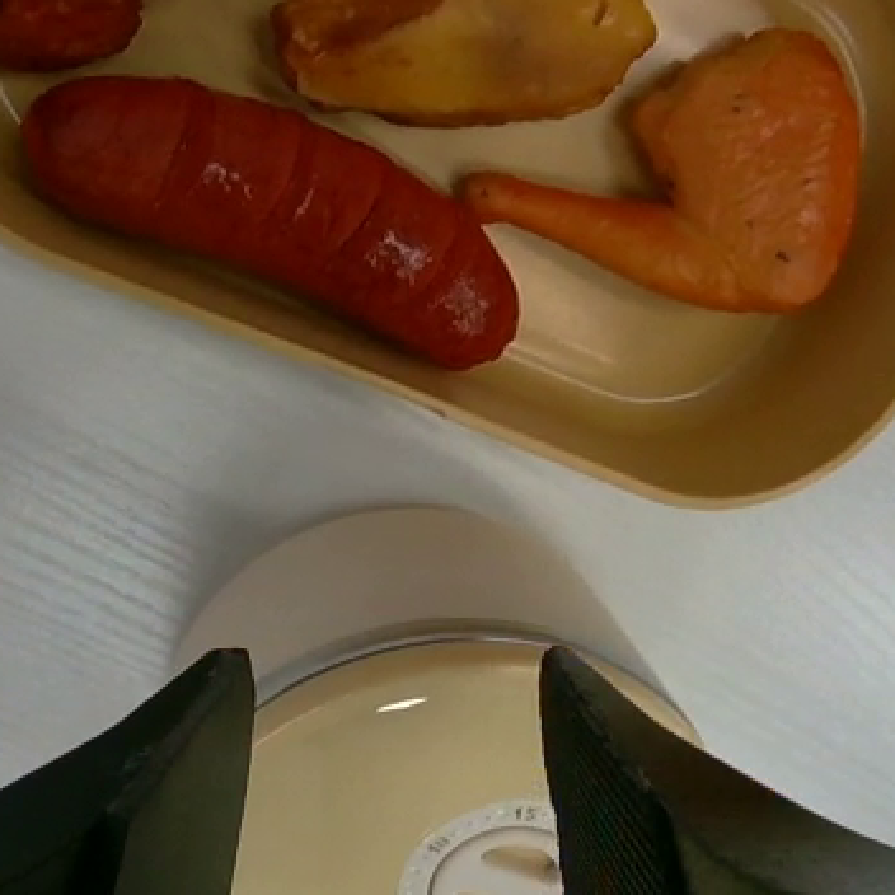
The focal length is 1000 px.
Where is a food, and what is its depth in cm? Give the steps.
Location: (280, 186)
Endpoints: (33, 102), (518, 302)
Apparent size = √((518 − 33)² + (302 − 102)²) = 525 px
Physical size ≈ 9.1 cm
Distance from the camera = focal length × physical size / apparent size = 1000 × 9.1 / 525 = 17.3 cm
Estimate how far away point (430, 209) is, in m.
0.176
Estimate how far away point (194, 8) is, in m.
0.175
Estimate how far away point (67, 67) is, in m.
0.171
